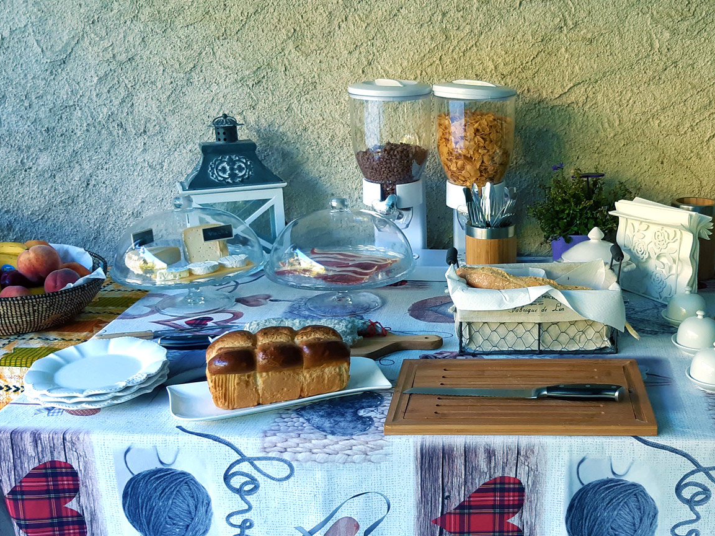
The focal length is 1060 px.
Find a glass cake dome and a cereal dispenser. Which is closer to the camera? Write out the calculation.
Glass cake dome: pixel (188, 256), depth: about 191.9 cm
Cereal dispenser: pixel (392, 150), depth: about 212.0 cm
Comparison: 191.9 < 212.0
Closer: glass cake dome
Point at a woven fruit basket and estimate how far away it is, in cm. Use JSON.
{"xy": [12, 308], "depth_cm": 182.2}
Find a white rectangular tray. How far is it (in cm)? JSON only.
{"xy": [206, 411], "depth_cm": 149.6}
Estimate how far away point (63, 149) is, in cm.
230.8
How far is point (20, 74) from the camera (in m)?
2.257
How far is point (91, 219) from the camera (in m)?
2.364
